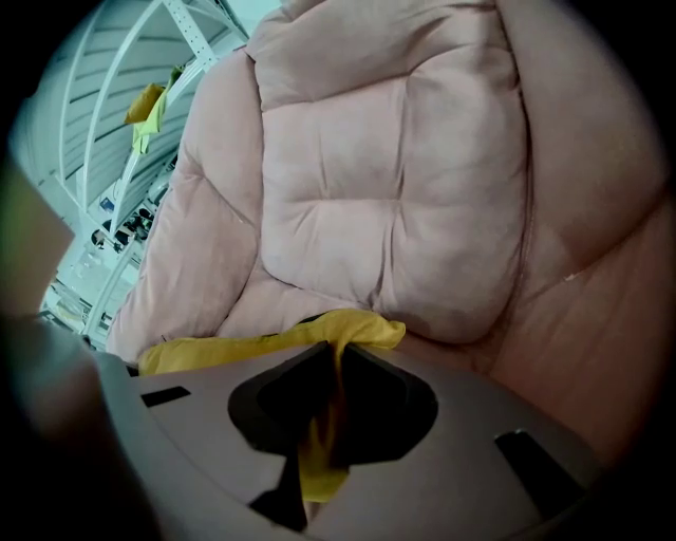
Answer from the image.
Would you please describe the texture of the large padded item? Smooth and puffy, with tufted seams
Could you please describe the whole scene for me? A gripper with dark jaws is holding a piece of yellow cloth in front of a large, padded, pinkish piece of upholstery. In the background on the left, there is a white metal frame with yellow and light green cloths hanging on it, and some clutter beyond.
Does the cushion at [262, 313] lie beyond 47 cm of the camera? No.
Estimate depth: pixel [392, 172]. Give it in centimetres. 14.1 cm.
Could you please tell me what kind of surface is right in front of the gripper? Soft, padded pinkish upholstery
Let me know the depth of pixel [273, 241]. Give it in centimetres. 24.8 cm.
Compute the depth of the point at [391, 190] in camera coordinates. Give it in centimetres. 15.5 cm.
